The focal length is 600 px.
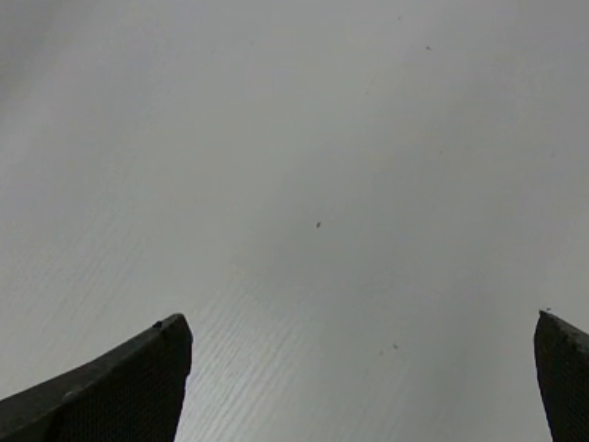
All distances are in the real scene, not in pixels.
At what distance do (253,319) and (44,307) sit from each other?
0.12 m

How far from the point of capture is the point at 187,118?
0.38 meters

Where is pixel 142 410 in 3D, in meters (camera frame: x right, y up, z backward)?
(-0.030, -0.037, -0.120)

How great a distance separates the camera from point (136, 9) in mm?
418

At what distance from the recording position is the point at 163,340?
0.434ft

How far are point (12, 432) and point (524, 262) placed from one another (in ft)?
0.95

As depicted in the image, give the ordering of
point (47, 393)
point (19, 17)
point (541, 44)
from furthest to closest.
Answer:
point (19, 17), point (541, 44), point (47, 393)

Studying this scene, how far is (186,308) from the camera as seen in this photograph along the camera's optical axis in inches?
13.54

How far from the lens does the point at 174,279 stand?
35.1cm

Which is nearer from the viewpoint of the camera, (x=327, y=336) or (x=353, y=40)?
(x=327, y=336)

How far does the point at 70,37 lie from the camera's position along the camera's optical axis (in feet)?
1.37

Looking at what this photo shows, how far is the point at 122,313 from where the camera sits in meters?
0.35

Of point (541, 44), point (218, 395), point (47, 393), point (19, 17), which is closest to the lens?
point (47, 393)

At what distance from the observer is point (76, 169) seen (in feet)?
1.26

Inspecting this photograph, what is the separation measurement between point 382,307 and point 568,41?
8.12 inches

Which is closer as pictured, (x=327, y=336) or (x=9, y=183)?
(x=327, y=336)

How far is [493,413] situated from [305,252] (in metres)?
0.14

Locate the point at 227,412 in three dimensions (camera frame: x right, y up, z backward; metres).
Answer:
(-0.035, -0.103, -0.321)

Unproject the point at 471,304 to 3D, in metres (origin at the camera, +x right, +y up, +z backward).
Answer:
(0.097, -0.046, -0.319)

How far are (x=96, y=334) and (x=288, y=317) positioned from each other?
0.11m

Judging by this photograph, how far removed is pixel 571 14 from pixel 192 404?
0.33 meters

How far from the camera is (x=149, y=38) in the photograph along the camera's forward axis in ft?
1.34
